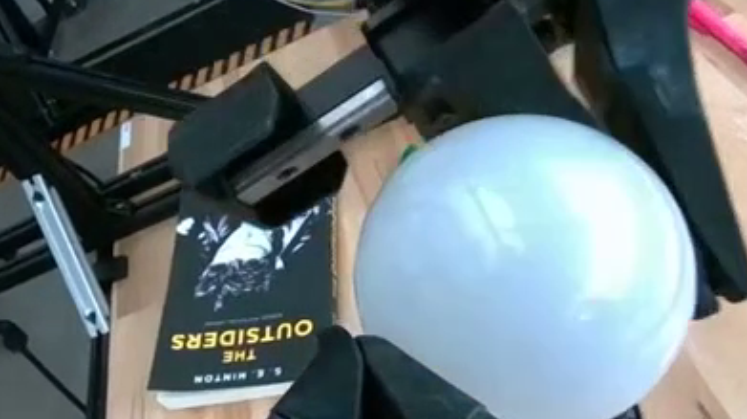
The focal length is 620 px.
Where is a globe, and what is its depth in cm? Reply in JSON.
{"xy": [518, 270], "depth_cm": 10.3}
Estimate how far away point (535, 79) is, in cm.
13.1
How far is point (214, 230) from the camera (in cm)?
53.7
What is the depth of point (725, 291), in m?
0.126
